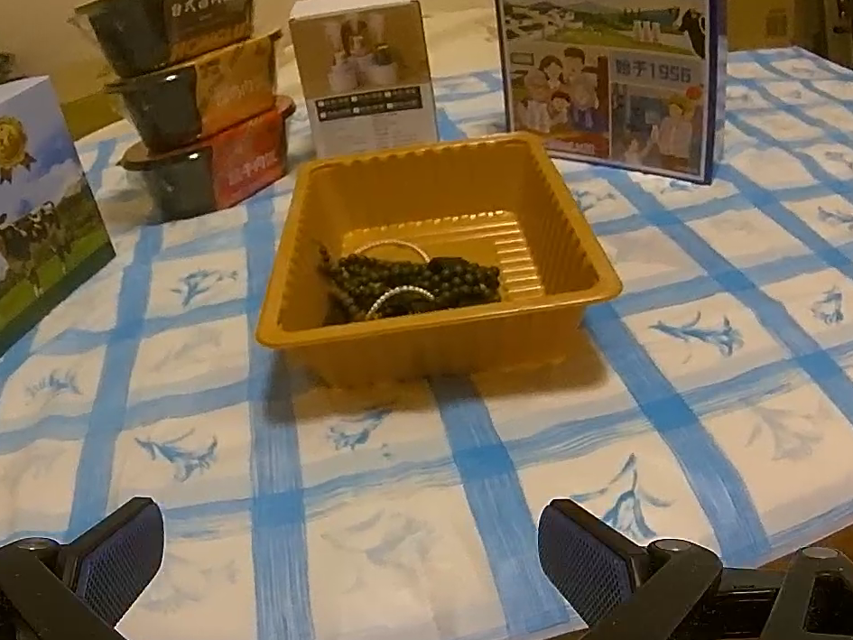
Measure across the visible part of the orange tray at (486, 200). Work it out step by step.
Actual size ≈ 21.3 cm
Edge pixels: (269, 283), (595, 238)
Apparent size = √((595 - 269)² + (283 - 238)²) = 329 px
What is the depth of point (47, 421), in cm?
46.1
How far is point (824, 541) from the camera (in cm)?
27.8
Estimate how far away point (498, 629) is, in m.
0.28
